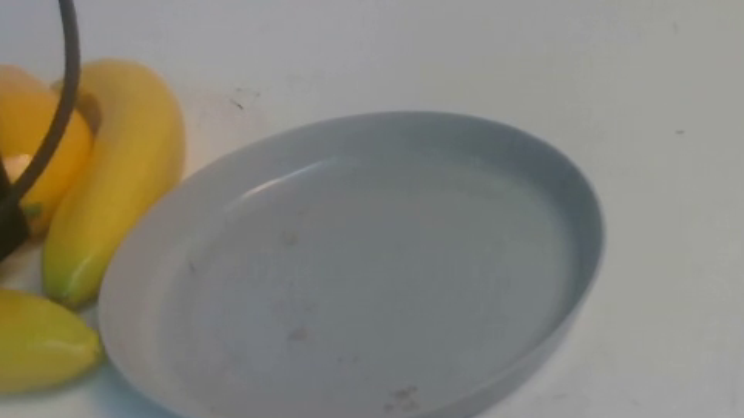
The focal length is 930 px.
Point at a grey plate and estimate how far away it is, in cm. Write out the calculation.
Pixel: (357, 284)
Edges: (105, 346), (602, 222)
Span in pixels = sqrt((602 - 105)^2 + (346 - 222)^2) = 512 px
Actual span: about 18.8 cm
Depth = focal length * actual span / span in pixels = 930 * 18.8 / 512 = 34.1 cm
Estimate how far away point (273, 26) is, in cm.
55.8
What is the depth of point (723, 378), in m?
0.31
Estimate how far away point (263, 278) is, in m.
0.37
